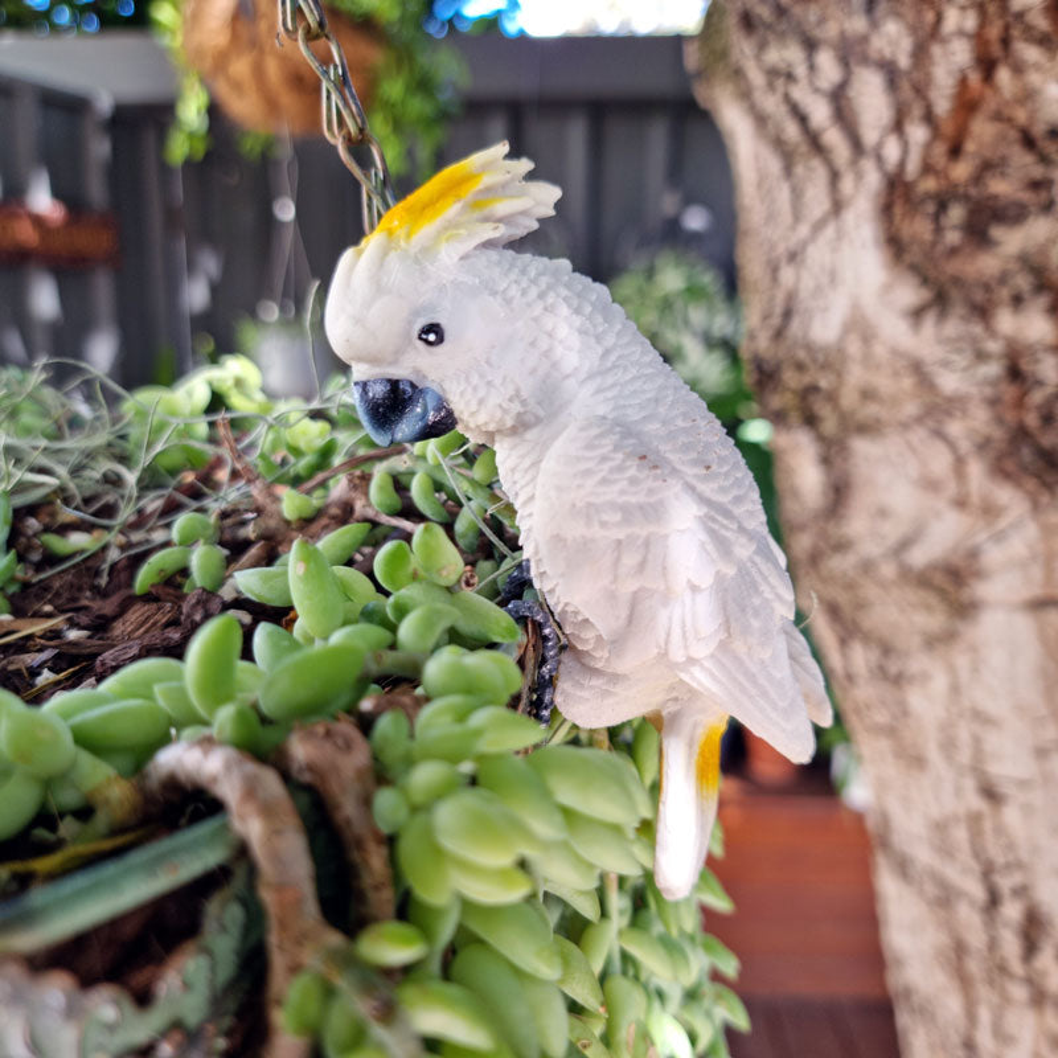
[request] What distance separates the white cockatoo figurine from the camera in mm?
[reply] 209 mm
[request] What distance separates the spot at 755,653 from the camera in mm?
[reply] 217 mm
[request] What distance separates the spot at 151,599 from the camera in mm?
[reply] 249 mm
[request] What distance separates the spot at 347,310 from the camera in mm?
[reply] 222 mm
